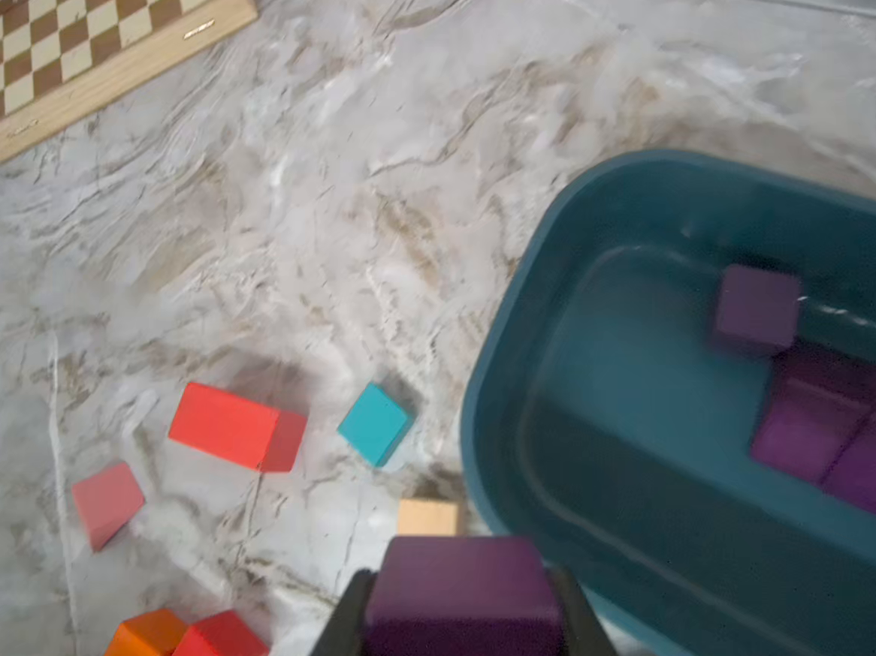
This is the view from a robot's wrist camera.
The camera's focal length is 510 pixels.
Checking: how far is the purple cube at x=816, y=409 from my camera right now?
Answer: Maybe 203 millimeters.
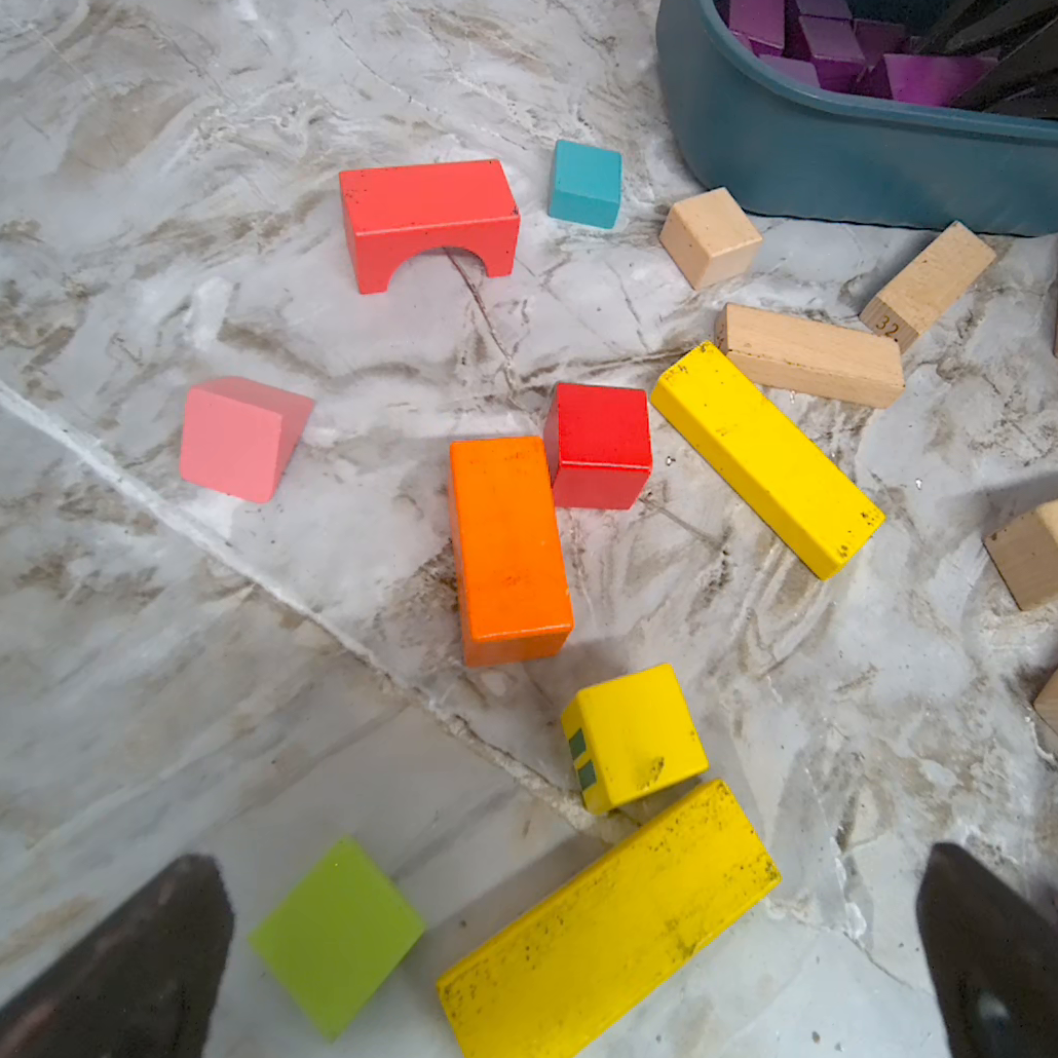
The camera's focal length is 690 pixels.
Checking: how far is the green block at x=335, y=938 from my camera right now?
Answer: Maybe 162 millimeters.
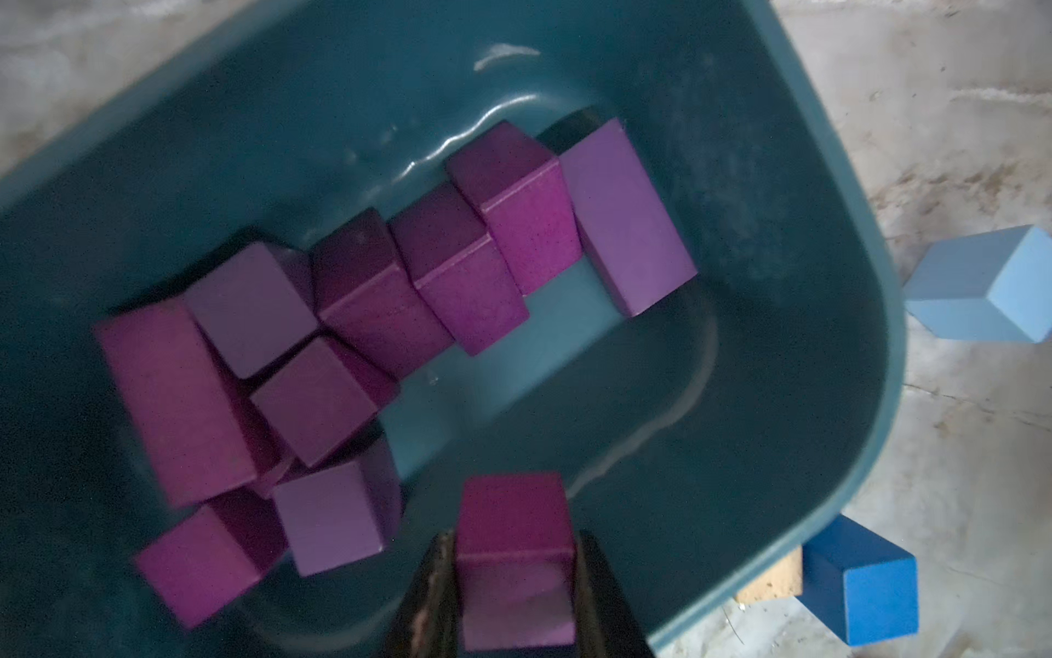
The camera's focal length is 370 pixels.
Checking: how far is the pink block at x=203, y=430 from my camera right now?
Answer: Maybe 113 millimeters.
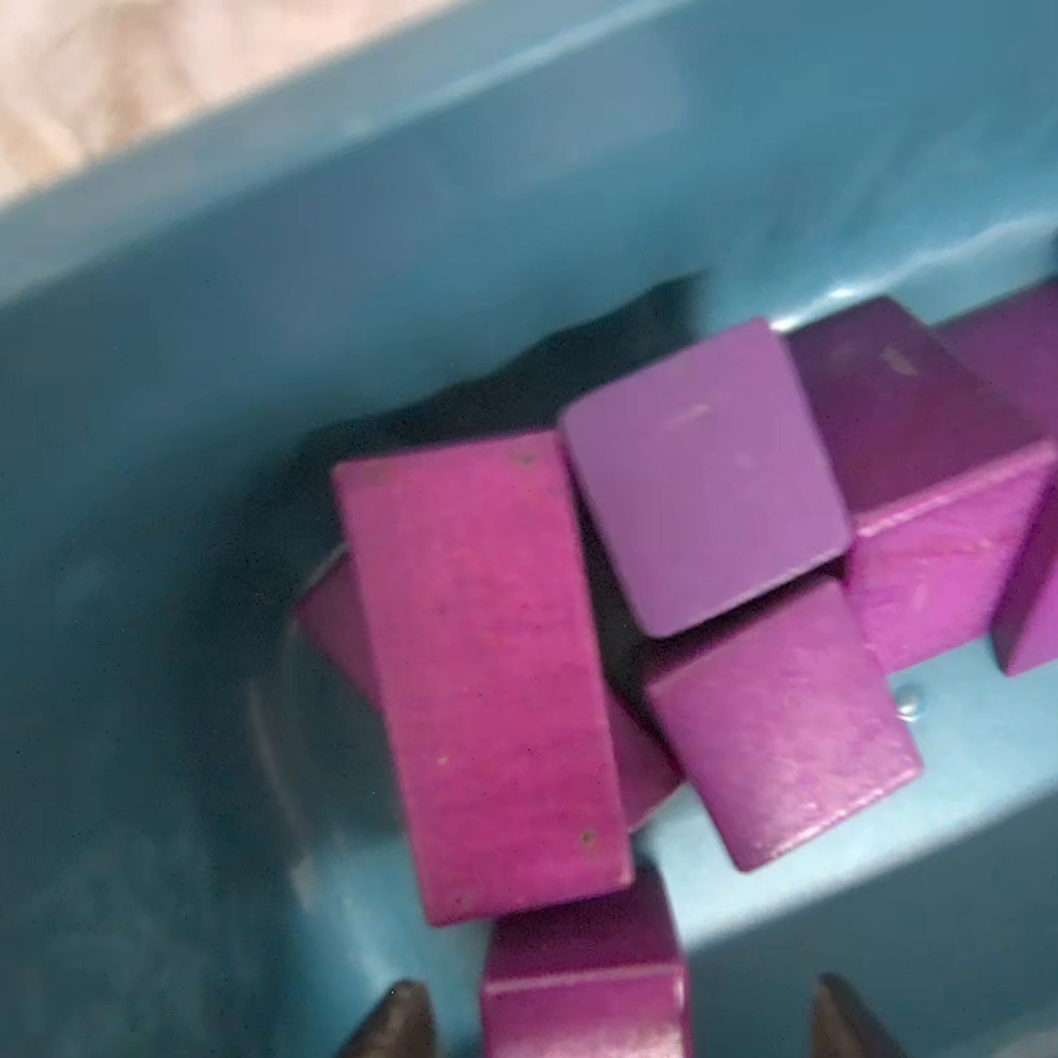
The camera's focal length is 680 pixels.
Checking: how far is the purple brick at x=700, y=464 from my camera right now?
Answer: Maybe 80 millimeters.
